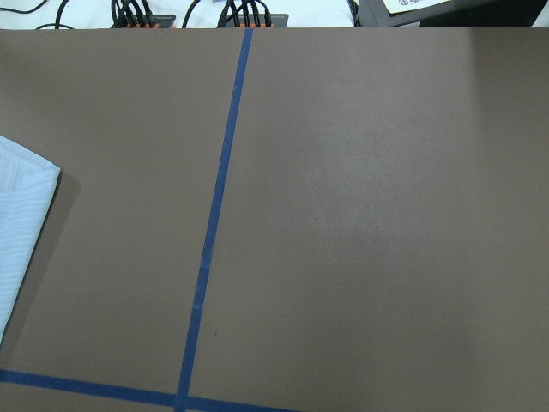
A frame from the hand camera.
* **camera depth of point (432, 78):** 0.418 m
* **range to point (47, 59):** 0.489 m
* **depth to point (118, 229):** 0.397 m
